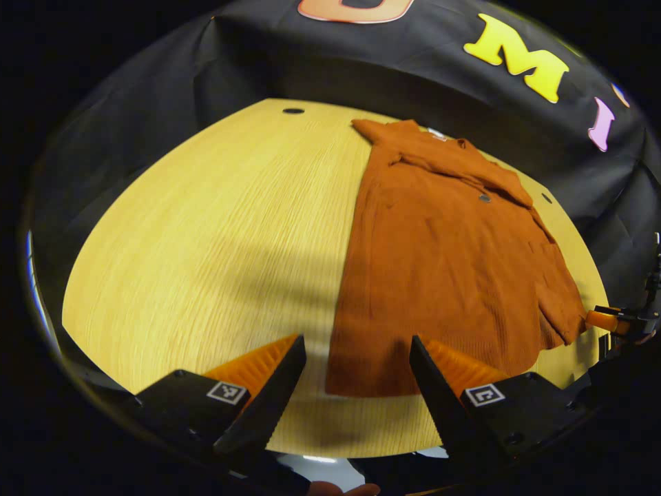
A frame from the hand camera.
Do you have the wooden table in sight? yes
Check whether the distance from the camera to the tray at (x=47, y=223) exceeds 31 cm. I can't see the tray here.
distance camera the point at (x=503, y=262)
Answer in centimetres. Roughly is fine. approximately 20 cm
